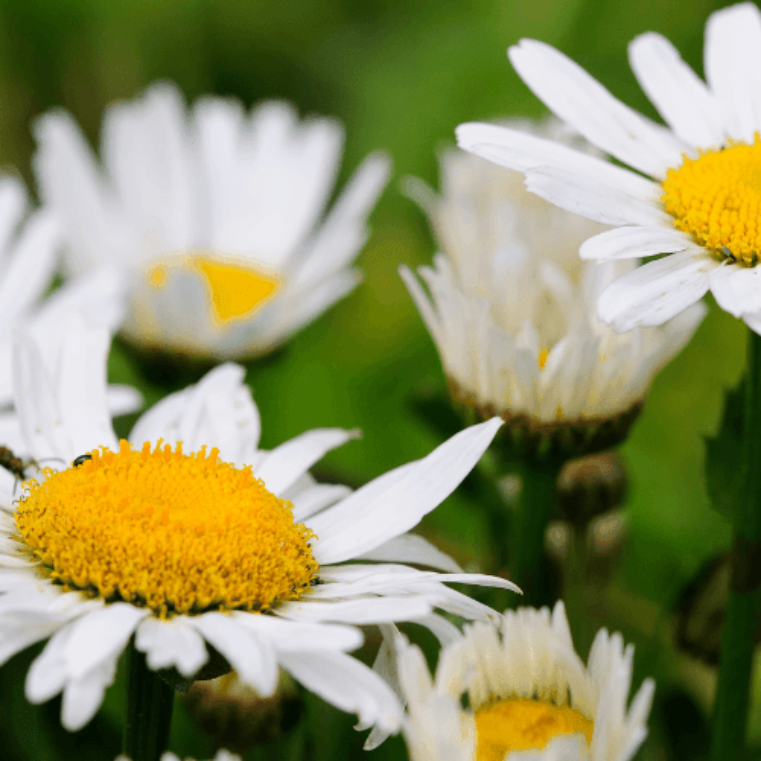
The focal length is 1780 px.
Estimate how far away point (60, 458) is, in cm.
12.4
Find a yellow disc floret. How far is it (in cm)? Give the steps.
Position in the image: (168, 533)
Edge pixels: (19, 509), (314, 560)
Size in pixels = √((314 − 19)² + (560 − 509)²) = 299 px
True size ≈ 1.9 cm
Depth = focal length × true size / size in pixels = 1780 × 1.9 / 299 = 11.3 cm
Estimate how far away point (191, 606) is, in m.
0.107
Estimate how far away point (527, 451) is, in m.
0.131
